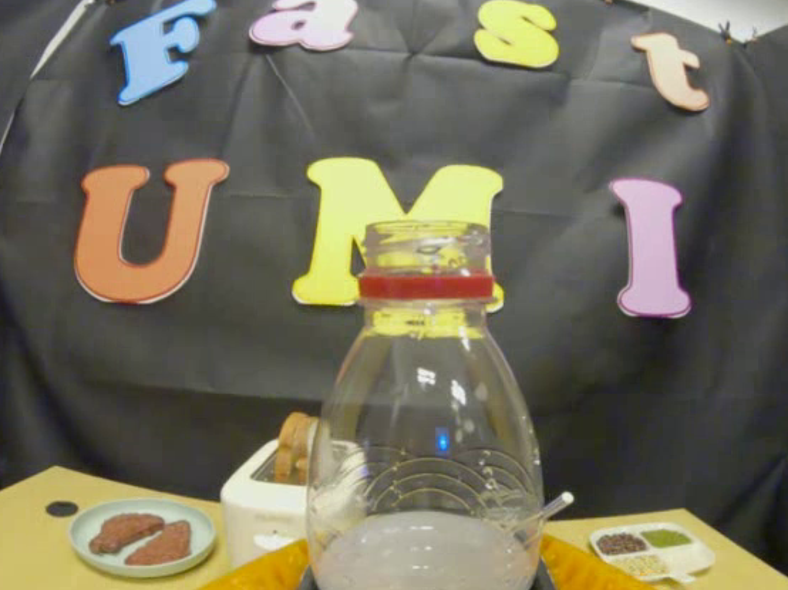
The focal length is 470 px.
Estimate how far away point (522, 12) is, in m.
0.766
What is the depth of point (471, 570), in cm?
9.2
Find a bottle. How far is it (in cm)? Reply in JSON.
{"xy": [421, 474], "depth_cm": 9.2}
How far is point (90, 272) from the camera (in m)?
0.680
